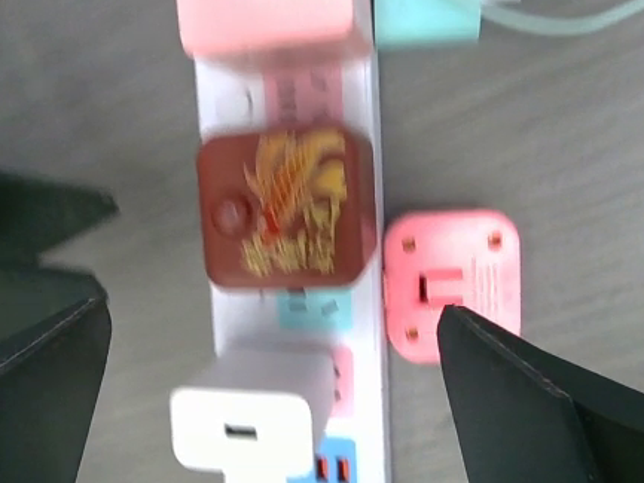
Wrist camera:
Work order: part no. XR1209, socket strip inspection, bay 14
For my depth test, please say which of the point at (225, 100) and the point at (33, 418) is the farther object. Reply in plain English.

I'd go with the point at (225, 100).

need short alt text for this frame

Gripper above white strip with colorful blocks

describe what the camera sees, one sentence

A white strip with colored patches holds several blocky pieces, including a dark red one with a gold design, while a pink piece lies beside it on a grey surface and dark gripper fingers show at the edges.

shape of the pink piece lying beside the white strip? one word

Square

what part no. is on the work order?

XR1209

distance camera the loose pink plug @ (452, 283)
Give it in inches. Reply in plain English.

I'd say 10.0 inches.

